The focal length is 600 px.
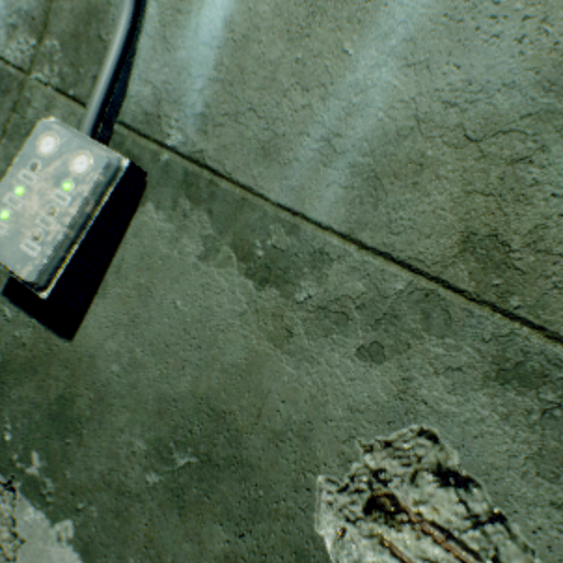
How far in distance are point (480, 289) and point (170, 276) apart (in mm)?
776

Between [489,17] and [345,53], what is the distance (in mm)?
314

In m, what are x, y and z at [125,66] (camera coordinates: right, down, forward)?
(-0.41, -0.57, 1.64)

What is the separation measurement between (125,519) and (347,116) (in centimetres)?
106

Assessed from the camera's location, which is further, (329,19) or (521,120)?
(329,19)

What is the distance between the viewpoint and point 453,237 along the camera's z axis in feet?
3.62

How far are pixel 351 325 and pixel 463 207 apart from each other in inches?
12.6

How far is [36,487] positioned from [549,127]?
1463mm

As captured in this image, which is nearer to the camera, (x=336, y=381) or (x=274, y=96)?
(x=336, y=381)

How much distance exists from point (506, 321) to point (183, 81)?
3.25 feet

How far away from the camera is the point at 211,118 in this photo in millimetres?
1485

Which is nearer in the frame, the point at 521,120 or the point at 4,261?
the point at 521,120

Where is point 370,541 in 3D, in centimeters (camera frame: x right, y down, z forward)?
(17, 49, 109)

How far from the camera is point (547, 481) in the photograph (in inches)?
37.0

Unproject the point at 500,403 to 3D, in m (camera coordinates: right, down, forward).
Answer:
(0.38, 0.21, 1.01)

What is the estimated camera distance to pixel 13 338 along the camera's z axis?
172 centimetres

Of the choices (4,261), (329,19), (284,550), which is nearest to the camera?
(284,550)

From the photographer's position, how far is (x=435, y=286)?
43.8 inches

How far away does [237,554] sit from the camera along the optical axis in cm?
123

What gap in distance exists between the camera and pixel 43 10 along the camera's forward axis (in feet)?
5.76

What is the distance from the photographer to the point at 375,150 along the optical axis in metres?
1.22

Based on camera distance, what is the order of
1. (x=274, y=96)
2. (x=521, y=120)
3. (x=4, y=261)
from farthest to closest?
(x=4, y=261) → (x=274, y=96) → (x=521, y=120)

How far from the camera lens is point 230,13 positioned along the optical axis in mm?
1435
